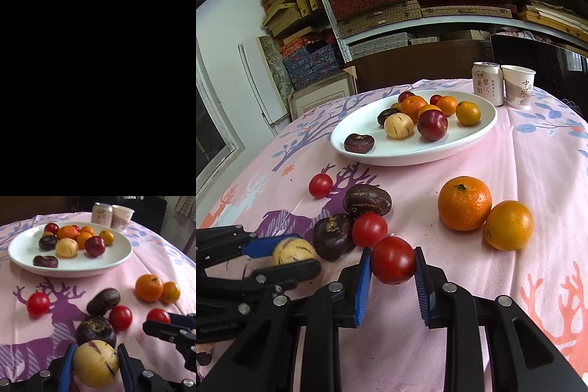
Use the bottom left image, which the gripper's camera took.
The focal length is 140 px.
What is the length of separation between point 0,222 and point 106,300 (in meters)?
1.13

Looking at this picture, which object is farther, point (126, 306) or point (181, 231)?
point (181, 231)

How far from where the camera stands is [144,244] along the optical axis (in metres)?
0.38

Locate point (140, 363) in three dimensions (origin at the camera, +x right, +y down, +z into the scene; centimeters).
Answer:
(3.1, 4.9, 8.6)

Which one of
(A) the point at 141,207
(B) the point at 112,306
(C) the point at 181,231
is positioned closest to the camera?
(B) the point at 112,306

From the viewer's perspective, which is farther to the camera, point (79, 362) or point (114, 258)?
point (114, 258)

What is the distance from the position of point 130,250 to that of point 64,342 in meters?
0.20

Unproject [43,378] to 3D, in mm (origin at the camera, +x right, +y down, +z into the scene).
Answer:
(-33, 49, 66)

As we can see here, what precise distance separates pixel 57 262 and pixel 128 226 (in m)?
0.38

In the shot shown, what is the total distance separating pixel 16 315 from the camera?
0.16m

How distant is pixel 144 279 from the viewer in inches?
7.87

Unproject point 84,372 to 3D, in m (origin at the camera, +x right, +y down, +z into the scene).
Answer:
(-0.010, 0.057, 0.089)

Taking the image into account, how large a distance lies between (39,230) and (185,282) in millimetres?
380

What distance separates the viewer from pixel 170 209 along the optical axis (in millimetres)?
1222

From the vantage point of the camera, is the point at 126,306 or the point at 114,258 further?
the point at 114,258

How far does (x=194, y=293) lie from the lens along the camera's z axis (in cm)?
25.9

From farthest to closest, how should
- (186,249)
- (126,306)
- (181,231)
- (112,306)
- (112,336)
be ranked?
(181,231) > (186,249) > (126,306) > (112,306) > (112,336)

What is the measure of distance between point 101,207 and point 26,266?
302 millimetres

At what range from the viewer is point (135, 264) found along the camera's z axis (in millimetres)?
289

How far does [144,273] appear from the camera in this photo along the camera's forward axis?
27.2cm

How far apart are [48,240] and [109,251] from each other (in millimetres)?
133

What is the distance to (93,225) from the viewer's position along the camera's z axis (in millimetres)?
356

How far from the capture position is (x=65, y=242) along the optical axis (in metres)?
0.24
